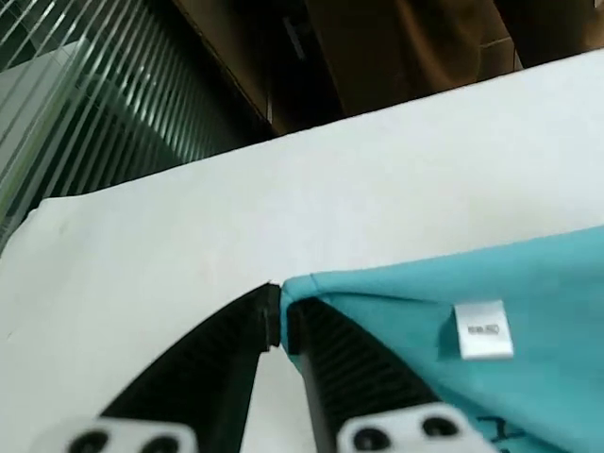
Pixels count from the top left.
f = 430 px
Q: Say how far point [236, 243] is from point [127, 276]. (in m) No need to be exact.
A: approximately 0.12 meters
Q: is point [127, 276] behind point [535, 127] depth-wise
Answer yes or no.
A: yes
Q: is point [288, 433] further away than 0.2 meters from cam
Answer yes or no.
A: yes
